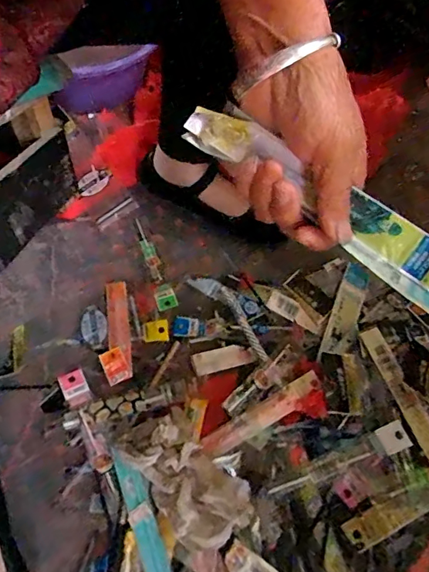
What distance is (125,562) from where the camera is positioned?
1.468 ft

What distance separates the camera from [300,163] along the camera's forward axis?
0.242 metres

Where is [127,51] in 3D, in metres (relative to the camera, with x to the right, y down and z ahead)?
(-0.140, -0.378, 0.690)

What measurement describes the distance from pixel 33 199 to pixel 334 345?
1.289ft

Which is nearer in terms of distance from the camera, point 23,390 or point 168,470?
point 168,470

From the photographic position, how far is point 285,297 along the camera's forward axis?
567 millimetres

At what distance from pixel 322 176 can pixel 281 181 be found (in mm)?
21

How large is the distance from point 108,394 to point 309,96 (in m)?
0.402

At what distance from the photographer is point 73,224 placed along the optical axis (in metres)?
0.634

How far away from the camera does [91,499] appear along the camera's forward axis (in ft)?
1.556

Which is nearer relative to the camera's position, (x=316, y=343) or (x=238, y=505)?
(x=238, y=505)

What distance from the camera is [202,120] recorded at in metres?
0.249

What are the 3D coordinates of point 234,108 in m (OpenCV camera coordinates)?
(0.011, -0.100, 0.245)

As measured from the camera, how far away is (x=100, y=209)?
0.642 m

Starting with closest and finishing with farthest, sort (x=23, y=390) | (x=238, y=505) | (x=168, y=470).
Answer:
(x=238, y=505)
(x=168, y=470)
(x=23, y=390)

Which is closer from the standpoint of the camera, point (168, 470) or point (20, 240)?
point (168, 470)

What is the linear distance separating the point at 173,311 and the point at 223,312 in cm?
6.3

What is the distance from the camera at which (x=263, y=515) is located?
48.7 centimetres

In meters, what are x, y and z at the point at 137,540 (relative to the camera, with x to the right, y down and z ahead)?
(-0.071, 0.231, 0.455)

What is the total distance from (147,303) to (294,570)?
1.031 feet

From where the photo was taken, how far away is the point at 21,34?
0.197m

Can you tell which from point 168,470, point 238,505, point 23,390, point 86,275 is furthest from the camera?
point 86,275

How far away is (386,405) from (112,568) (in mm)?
309
